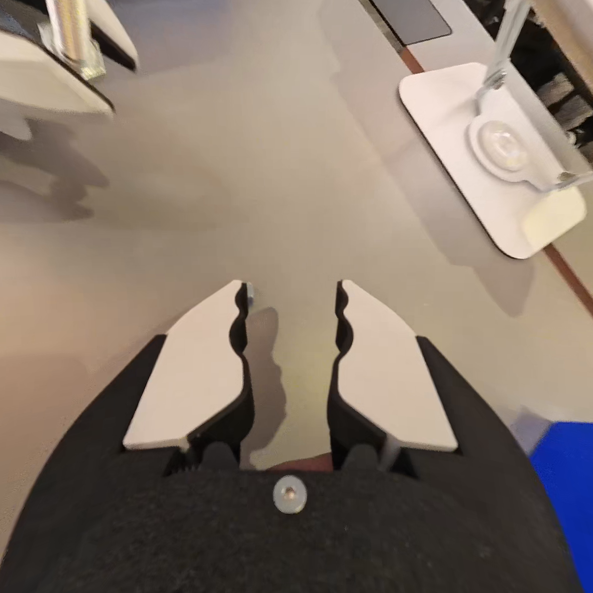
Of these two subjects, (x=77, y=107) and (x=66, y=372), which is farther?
(x=66, y=372)

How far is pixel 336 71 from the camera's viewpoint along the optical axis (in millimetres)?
279

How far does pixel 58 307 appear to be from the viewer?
0.518ft

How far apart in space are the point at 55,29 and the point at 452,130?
0.331 metres

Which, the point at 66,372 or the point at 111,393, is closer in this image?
the point at 111,393

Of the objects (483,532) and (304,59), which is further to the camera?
(304,59)

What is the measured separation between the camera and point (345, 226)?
9.11 inches

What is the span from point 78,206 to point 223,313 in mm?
150

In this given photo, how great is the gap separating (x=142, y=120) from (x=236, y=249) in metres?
0.119

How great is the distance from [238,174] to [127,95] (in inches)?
3.87

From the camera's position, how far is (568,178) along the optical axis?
0.292 metres

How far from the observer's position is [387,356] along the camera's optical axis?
0.084 meters

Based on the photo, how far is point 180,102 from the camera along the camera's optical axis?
219mm

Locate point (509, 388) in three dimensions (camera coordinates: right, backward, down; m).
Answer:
(0.180, -0.233, 0.078)

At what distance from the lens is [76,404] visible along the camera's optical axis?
0.484 ft

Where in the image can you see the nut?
(250, 295)

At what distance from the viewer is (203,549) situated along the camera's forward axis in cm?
4.2

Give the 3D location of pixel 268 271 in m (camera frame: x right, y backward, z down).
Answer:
(-0.021, -0.201, -0.018)
